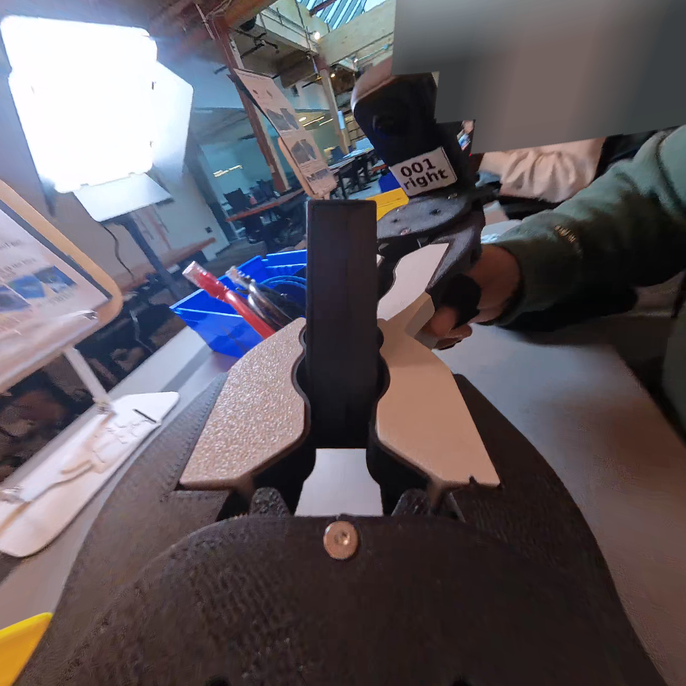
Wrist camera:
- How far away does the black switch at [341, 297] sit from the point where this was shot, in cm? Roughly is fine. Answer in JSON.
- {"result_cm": 10}
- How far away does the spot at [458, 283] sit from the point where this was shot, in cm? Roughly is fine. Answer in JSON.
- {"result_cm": 17}
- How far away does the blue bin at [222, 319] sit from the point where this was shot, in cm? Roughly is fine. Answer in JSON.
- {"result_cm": 39}
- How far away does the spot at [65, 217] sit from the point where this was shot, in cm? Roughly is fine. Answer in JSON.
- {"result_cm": 348}
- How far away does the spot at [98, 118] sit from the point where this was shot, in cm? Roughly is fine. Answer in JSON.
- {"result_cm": 51}
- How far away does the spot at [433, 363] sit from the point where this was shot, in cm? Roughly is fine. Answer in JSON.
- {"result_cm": 10}
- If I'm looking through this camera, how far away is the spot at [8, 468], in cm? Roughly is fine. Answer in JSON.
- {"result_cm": 173}
